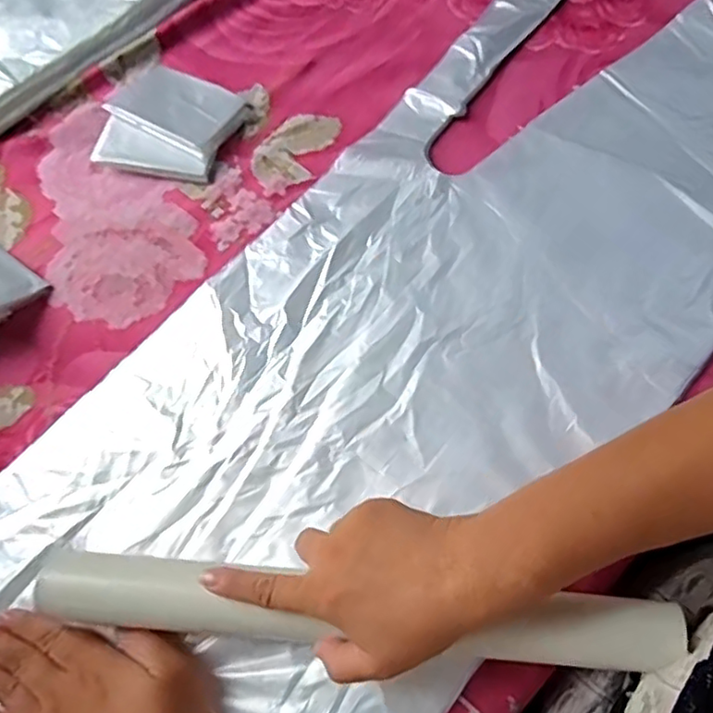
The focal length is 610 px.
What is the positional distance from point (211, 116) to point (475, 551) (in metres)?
0.397

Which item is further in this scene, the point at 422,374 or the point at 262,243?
the point at 262,243

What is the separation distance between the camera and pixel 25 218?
1.700 ft

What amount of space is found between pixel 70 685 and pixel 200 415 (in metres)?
0.167

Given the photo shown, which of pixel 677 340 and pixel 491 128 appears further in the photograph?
pixel 491 128

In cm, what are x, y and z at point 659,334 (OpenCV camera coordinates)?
(21.3, -1.6, 40.0)

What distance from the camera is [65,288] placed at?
48.7 cm

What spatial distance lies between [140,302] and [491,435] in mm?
268

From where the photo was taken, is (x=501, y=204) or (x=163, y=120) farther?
(x=163, y=120)

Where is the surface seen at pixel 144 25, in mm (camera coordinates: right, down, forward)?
(-166, -269, 558)

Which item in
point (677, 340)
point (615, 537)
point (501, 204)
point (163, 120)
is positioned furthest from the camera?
point (163, 120)

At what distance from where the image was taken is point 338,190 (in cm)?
48.0

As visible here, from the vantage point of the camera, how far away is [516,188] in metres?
0.460

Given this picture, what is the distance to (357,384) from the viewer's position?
423 millimetres

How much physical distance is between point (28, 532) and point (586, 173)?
458mm

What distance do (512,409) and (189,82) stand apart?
36.7 centimetres

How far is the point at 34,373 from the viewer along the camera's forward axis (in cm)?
46.8

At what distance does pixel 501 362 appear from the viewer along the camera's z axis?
1.361ft

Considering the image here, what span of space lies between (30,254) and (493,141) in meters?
0.355

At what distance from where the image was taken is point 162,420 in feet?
1.430

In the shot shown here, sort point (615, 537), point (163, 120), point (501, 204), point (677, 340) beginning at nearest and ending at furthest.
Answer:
point (615, 537) < point (677, 340) < point (501, 204) < point (163, 120)

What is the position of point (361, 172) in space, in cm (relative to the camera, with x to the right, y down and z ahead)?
(0.8, -13.9, 48.3)

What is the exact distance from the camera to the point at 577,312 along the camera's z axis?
1.373 feet
